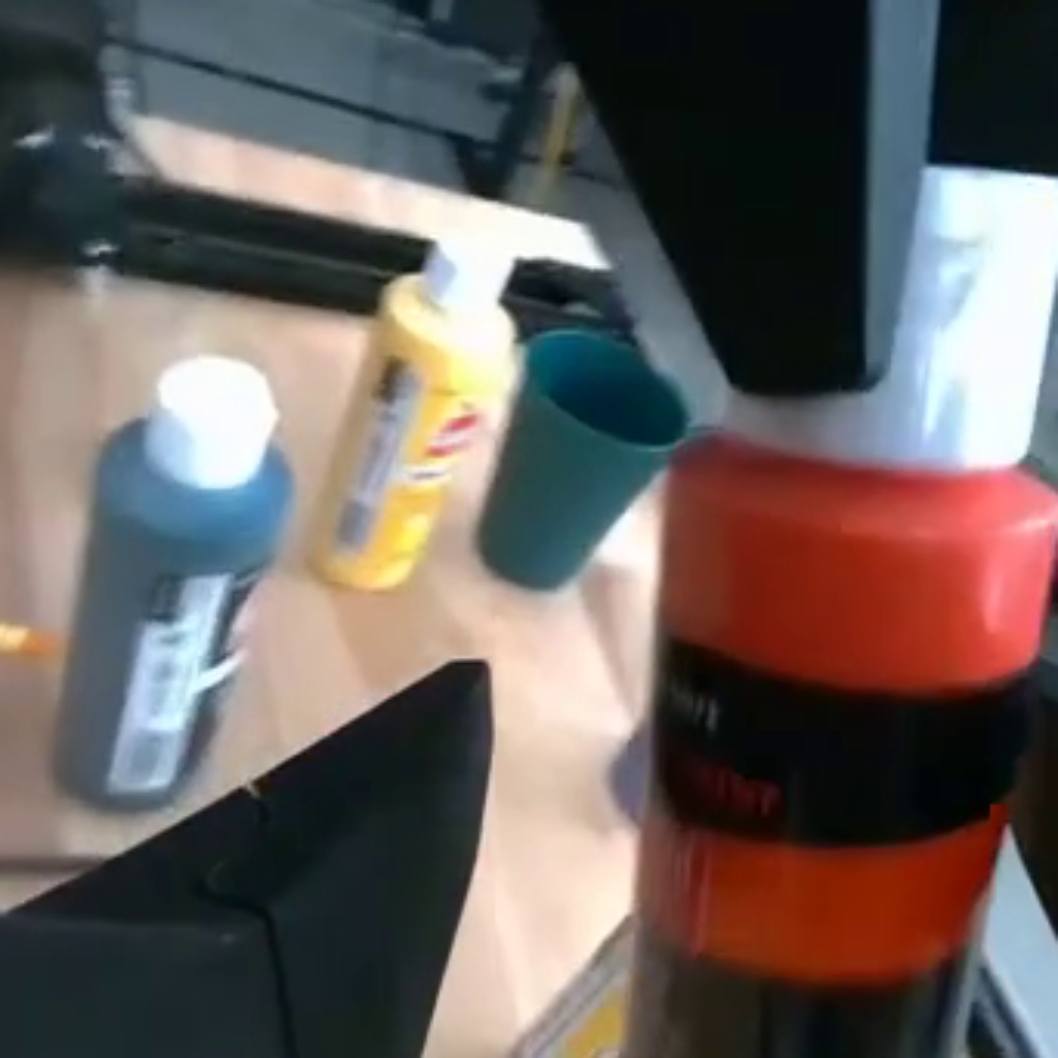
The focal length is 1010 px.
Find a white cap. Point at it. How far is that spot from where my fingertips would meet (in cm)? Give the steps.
Where the fingertips would meet: pixel (761, 691), depth ≈ 10.9 cm
White cap: pixel (215, 416), depth ≈ 25.1 cm
Ahead = object depth - fingertip depth = 25.1 - 10.9 = 14.2 cm
Right of the fingertips ≈ -12.3 cm
Down from the fingertips ≈ -4.5 cm
Total distance = sqrt(ahead^2 + right^2 + down^2) = sqrt(14.2^2 + (-12.3)^2 + (-4.5)^2) = 19.3 cm
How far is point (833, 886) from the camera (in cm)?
8.2
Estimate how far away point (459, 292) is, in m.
0.366
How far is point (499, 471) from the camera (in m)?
0.462
